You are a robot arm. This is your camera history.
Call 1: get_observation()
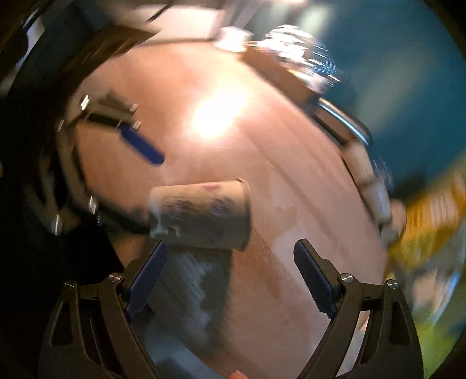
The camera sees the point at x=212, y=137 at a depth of 24.9cm.
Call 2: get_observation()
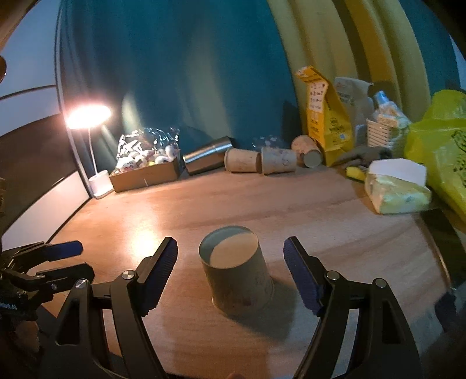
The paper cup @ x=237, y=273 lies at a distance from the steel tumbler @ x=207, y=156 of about 43.2cm.
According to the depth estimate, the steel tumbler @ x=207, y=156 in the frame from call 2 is 52.3cm from the camera.
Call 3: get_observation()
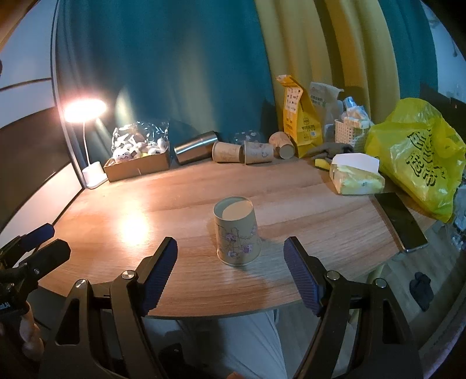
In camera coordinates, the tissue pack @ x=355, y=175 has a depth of 31.6cm.
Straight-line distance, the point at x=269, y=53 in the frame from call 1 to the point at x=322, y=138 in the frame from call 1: 27.5cm.
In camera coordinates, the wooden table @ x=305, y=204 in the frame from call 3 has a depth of 34.1cm.
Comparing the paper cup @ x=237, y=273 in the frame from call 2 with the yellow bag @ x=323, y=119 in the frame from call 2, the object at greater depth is the yellow bag.
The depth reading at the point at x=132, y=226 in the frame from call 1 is 15.8cm.
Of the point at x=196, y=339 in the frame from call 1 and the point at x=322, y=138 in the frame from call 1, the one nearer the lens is the point at x=196, y=339 in the frame from call 1.
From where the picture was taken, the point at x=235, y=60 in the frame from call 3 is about 52.4cm away.
